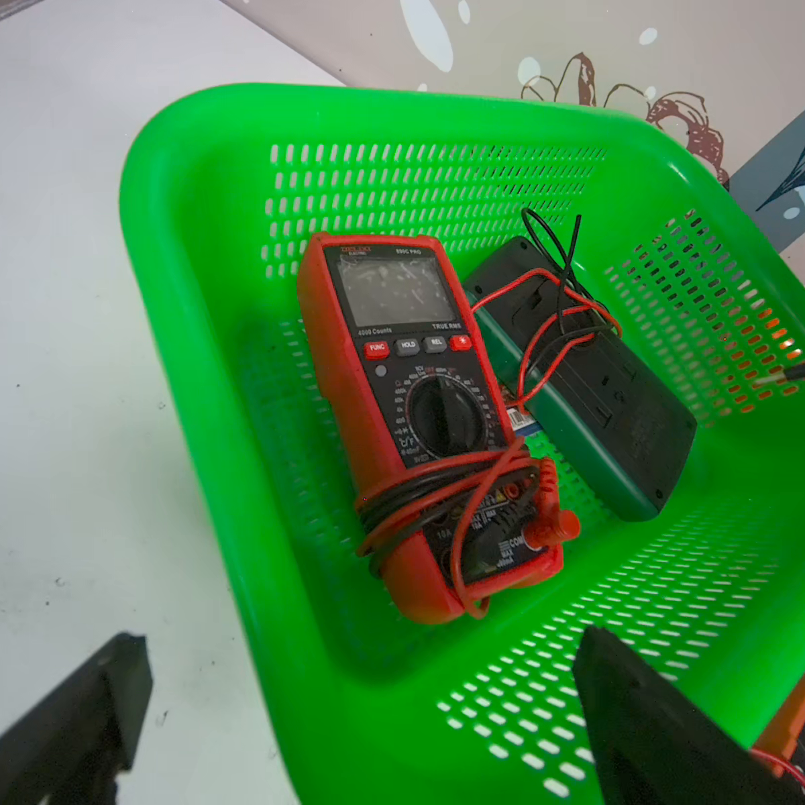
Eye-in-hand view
Operator: Work out how far the gripper fingertips are from the red multimeter at pixel (419, 426). In mm, please. Return JSON.
Robot: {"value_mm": 106}
